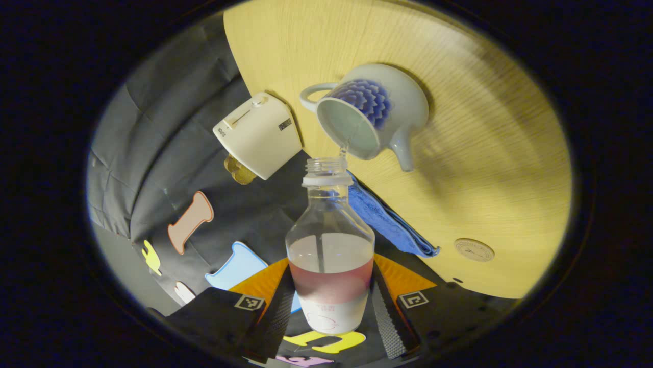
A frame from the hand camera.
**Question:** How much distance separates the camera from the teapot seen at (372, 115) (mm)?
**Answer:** 85 mm.

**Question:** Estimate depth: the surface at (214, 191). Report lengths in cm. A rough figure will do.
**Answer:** 51 cm.

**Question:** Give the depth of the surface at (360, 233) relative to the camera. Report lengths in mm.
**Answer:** 101 mm.

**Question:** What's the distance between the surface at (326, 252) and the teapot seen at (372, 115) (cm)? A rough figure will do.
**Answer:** 10 cm.

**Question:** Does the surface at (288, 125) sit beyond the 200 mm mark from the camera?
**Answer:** Yes.

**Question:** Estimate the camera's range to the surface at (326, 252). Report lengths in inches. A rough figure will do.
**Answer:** 4 in.

